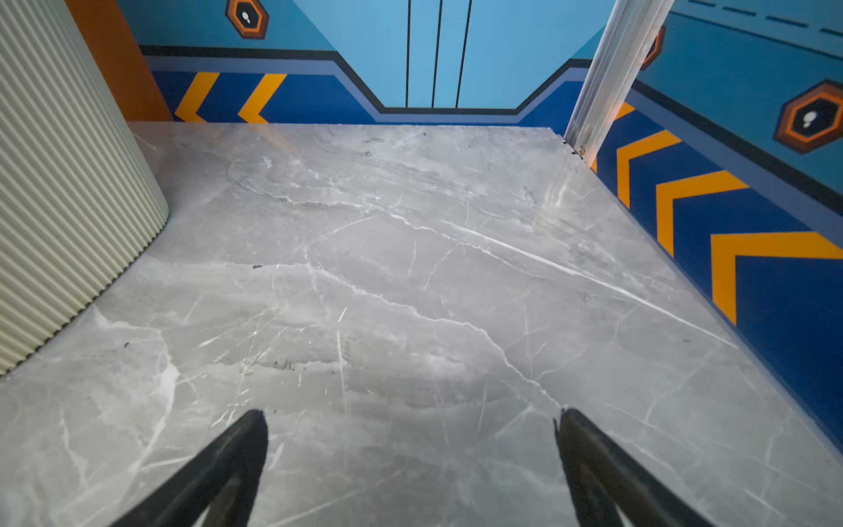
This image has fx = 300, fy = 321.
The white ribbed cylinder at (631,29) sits 35.4 cm from the camera.
